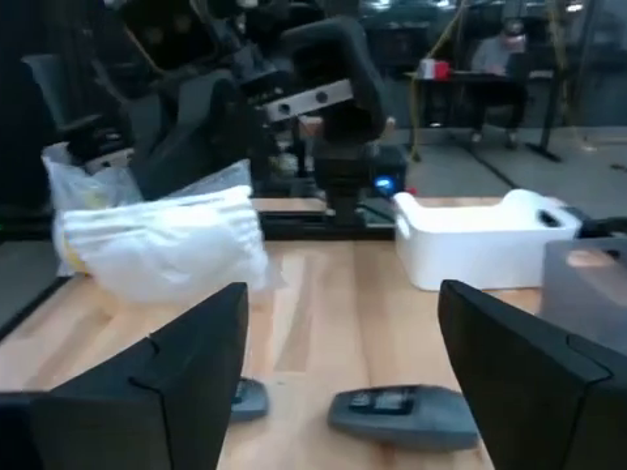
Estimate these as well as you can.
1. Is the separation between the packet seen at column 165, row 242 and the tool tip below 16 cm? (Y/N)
Y
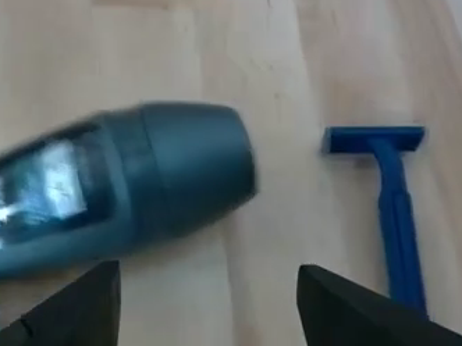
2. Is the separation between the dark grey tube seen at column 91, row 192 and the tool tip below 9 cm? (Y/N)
Y
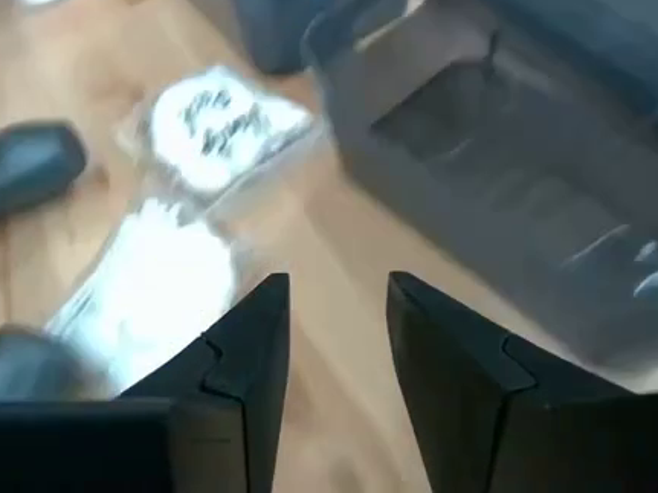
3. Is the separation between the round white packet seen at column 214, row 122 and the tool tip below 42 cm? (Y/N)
Y
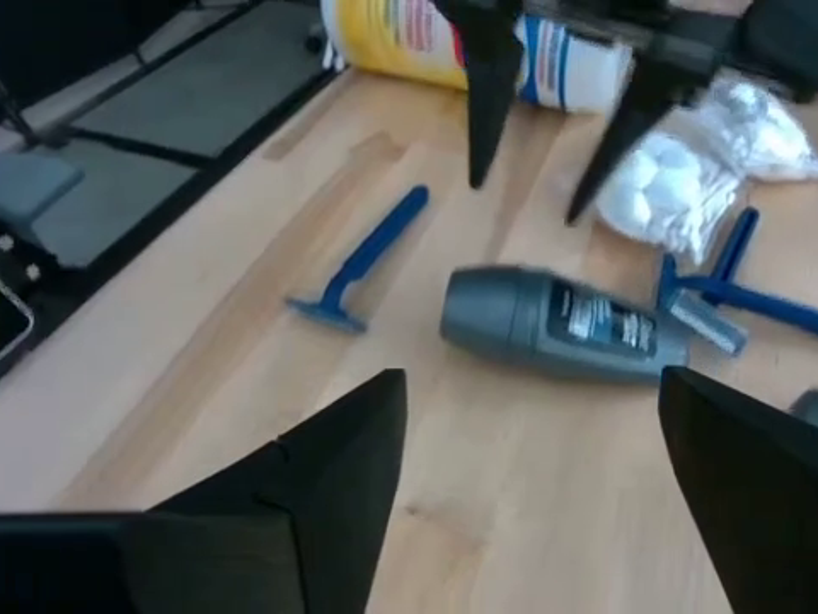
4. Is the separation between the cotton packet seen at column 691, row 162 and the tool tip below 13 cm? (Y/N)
N
